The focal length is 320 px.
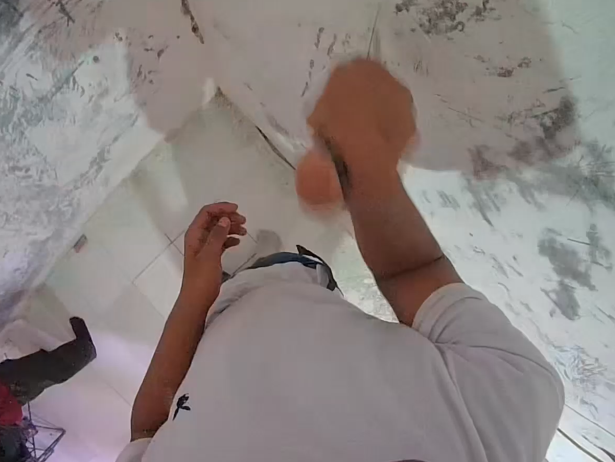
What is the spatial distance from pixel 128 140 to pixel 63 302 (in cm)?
96.3

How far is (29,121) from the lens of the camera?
504mm

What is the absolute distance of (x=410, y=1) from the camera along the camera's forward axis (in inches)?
8.94

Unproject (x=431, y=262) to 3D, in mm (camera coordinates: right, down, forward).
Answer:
(157, 40, 385)

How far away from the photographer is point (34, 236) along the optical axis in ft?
2.93

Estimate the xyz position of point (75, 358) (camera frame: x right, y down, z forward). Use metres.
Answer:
(-1.187, 0.667, 1.246)

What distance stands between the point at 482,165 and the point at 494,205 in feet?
0.22

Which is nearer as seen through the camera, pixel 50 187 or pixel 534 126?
pixel 534 126

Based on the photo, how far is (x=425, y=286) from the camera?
373 mm

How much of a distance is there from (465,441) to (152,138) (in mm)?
1390

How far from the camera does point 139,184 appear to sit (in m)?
1.30

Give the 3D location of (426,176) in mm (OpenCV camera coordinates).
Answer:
(187, -85, 479)

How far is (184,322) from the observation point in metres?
0.39

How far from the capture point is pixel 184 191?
4.421ft

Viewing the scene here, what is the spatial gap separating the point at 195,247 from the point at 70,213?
1064 mm

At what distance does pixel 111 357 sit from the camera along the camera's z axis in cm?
132.4

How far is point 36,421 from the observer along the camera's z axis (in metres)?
1.13

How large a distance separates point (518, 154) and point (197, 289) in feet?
1.33

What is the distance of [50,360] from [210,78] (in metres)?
1.63
